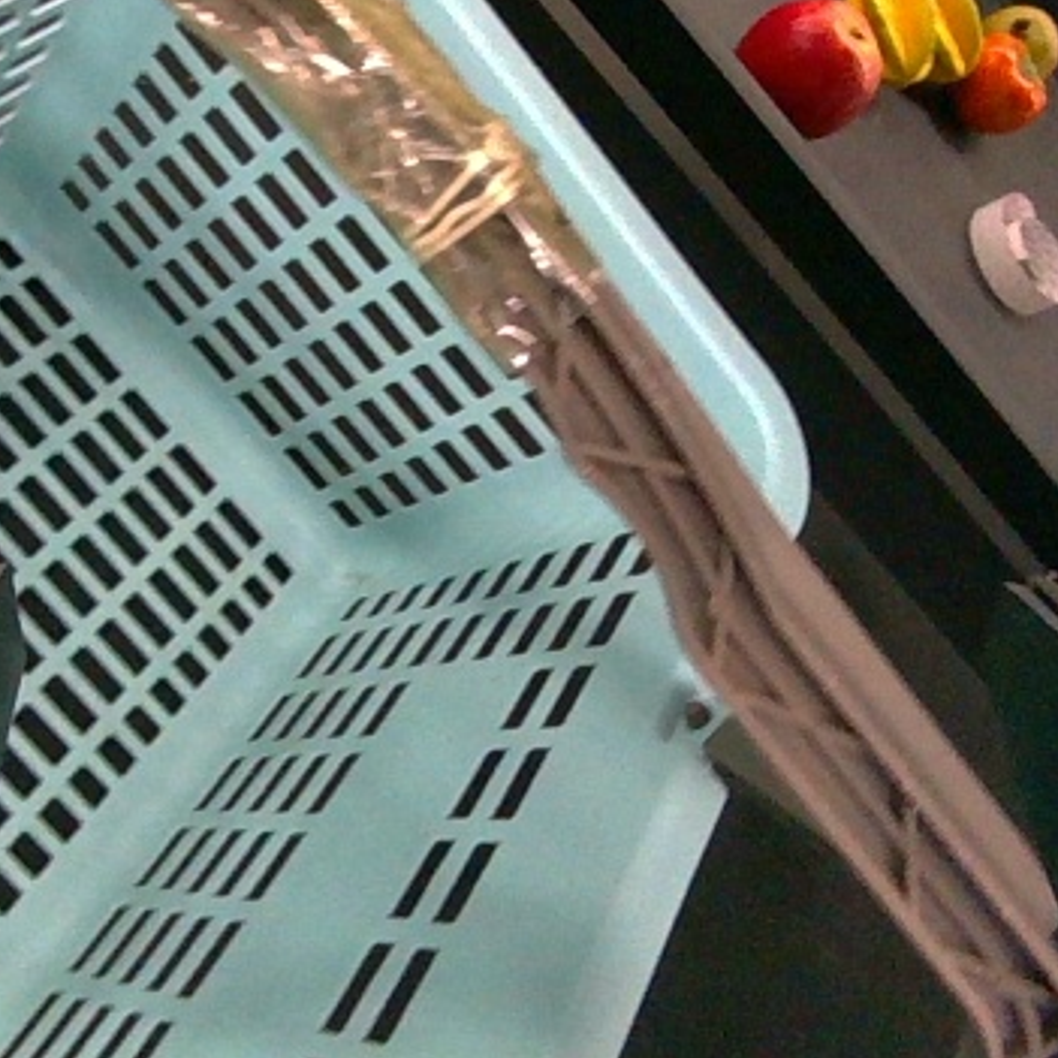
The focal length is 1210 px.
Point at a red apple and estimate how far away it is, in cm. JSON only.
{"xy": [812, 49], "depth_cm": 84.1}
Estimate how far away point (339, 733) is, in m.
0.393
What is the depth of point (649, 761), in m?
0.289
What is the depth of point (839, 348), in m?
0.694
